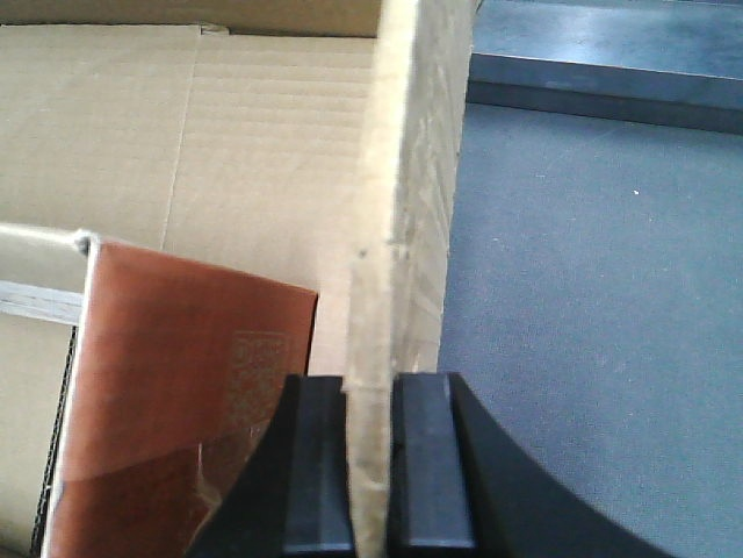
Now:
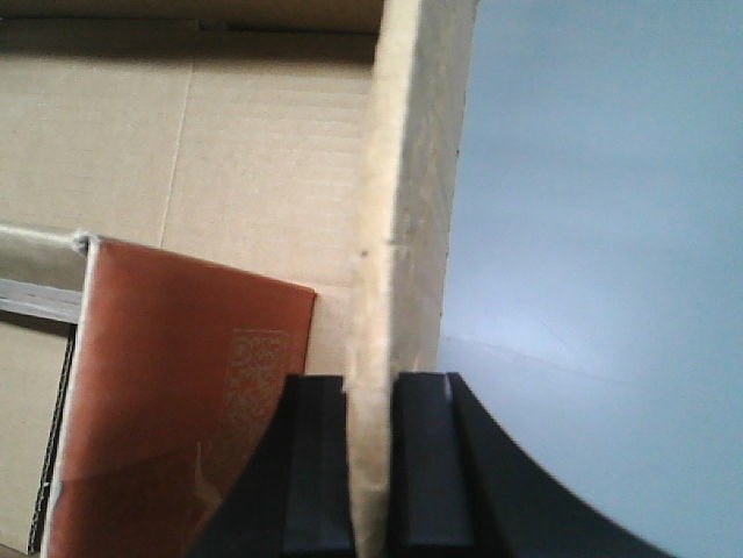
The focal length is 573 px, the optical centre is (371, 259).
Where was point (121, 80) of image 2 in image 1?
[120, 83]
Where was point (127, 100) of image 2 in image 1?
[126, 102]
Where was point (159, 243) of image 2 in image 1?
[160, 245]
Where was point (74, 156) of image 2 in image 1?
[74, 158]
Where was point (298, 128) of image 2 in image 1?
[297, 129]
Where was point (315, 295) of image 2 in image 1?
[316, 297]
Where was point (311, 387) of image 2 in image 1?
on the gripper
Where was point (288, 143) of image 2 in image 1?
[287, 144]
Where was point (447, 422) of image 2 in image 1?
on the gripper
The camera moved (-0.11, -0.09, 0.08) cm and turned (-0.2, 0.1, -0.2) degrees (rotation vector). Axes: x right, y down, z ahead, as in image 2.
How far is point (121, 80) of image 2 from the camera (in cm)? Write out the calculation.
Match in image 1: (120, 83)
Lens distortion: small
Without the rotation = (120, 83) rotated by (0.2, -0.1, 0.2) degrees = (119, 80)
Disparity in x = 119 − 121 = -2 px, too small to triangulate
Depth by eye ≈ 32.3 cm
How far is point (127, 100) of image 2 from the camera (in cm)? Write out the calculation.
Match in image 1: (126, 102)
Lens distortion: small
Without the rotation = (126, 102) rotated by (0.2, -0.1, 0.2) degrees = (125, 99)
Disparity in x = 125 − 127 = -2 px, too small to triangulate
Depth by eye ≈ 32.0 cm
